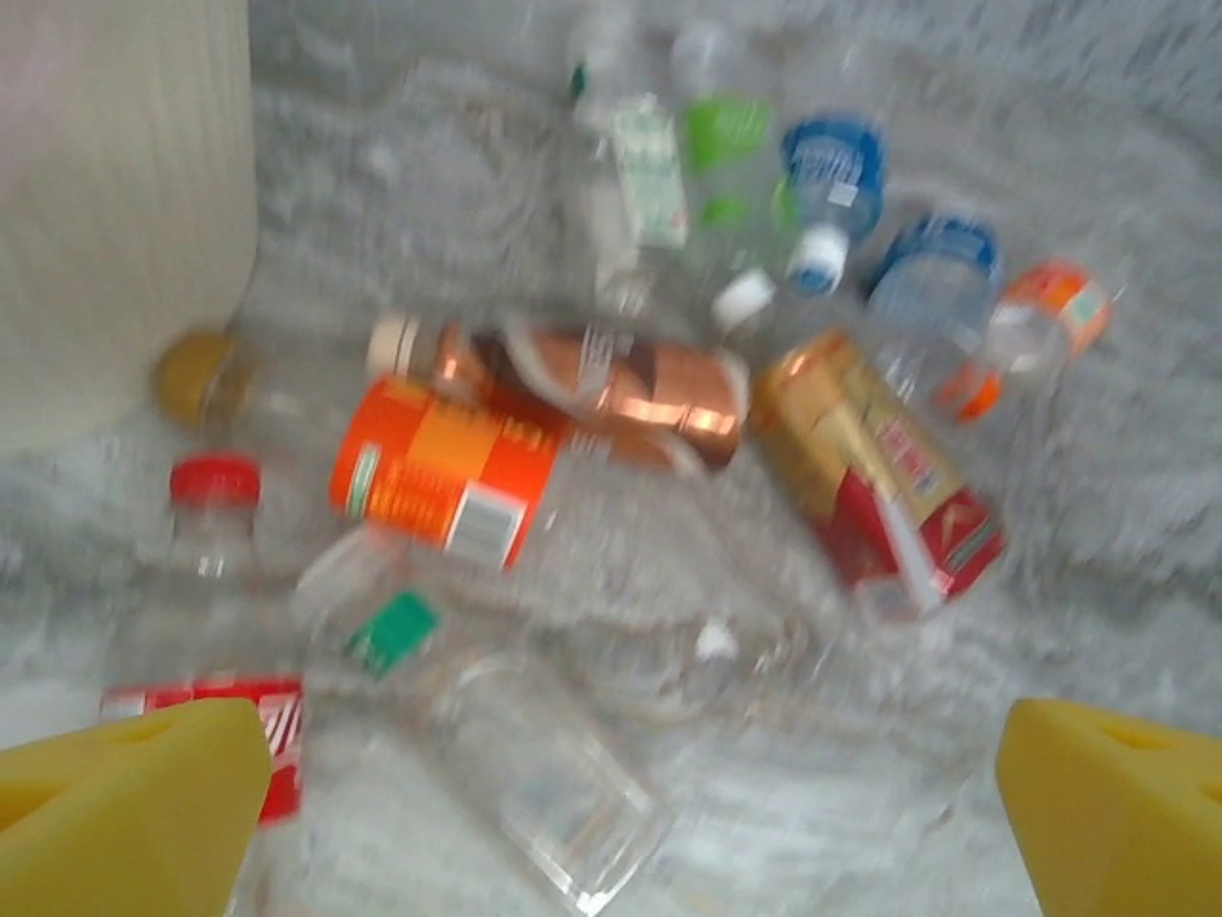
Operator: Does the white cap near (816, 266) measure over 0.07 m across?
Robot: no
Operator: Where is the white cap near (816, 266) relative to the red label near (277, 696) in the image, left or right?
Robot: right
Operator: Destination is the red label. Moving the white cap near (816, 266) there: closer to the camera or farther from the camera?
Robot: closer
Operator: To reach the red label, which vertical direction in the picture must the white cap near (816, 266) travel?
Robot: down
